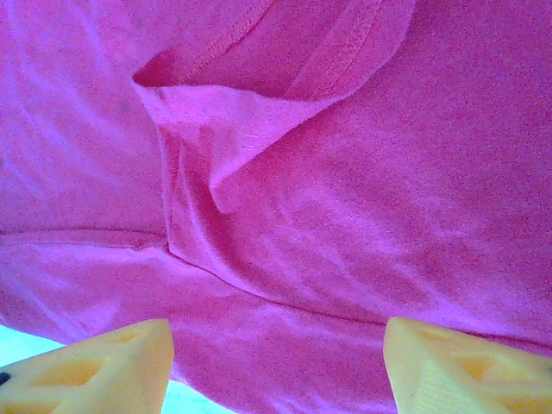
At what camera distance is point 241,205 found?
17.8cm

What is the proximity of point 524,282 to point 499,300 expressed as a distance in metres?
0.01

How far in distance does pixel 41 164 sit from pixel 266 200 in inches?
8.43

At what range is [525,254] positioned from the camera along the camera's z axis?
0.385 ft

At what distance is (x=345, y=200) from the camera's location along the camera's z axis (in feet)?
0.48

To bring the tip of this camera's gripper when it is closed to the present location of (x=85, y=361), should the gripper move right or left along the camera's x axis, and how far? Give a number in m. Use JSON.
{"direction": "left", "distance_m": 0.040}

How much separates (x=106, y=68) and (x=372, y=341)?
8.39 inches

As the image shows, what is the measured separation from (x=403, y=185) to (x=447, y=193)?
0.63 inches

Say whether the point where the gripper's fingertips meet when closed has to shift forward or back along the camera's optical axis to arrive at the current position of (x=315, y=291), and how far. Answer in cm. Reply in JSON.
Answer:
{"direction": "forward", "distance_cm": 7.3}

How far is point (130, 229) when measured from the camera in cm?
23.2

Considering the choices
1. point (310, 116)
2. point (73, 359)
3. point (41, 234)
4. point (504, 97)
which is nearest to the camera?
point (73, 359)

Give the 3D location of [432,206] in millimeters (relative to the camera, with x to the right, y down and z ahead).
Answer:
(62, -1, 129)

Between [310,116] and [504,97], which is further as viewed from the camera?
[310,116]

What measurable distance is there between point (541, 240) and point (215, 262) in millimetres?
145

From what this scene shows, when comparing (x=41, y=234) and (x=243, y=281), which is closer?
(x=243, y=281)

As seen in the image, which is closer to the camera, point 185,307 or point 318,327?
point 318,327

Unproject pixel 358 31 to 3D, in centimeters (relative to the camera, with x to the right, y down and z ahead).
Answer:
(3.3, -6.7, 12.7)

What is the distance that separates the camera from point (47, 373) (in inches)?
2.59

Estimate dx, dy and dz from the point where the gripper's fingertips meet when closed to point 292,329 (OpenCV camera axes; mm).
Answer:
(9, 29, 86)

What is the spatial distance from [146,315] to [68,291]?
0.10 meters

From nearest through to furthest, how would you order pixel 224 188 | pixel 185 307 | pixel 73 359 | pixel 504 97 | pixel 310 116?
pixel 73 359 < pixel 504 97 < pixel 310 116 < pixel 224 188 < pixel 185 307

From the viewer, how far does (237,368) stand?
20.8 centimetres

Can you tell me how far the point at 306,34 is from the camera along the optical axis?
0.14 metres

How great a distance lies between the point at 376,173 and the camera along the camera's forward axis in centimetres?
13.7

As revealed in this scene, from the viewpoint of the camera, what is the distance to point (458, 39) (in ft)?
0.37

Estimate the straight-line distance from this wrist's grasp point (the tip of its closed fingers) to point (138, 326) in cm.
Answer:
3.6

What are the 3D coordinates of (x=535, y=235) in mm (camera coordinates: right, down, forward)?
(90, 9, 115)
